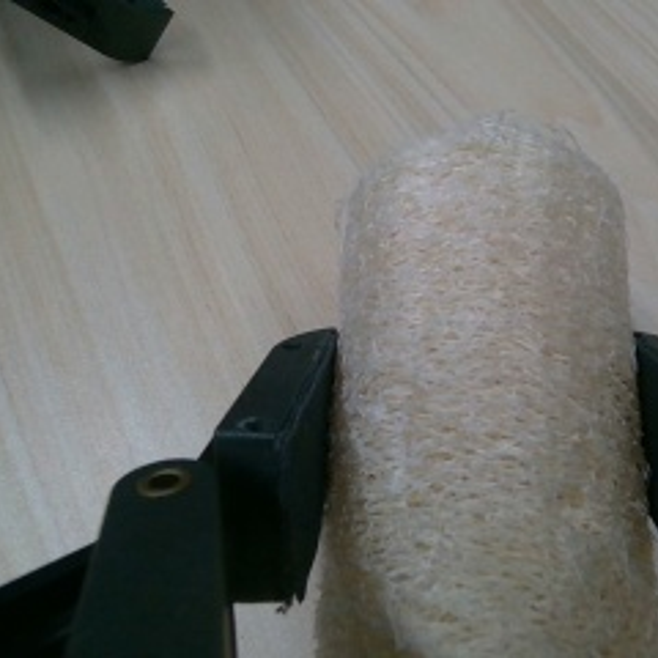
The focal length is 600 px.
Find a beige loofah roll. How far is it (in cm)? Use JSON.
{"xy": [489, 552], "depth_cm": 6.0}
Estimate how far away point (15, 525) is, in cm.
12.9
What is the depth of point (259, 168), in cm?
17.2
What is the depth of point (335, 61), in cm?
19.0
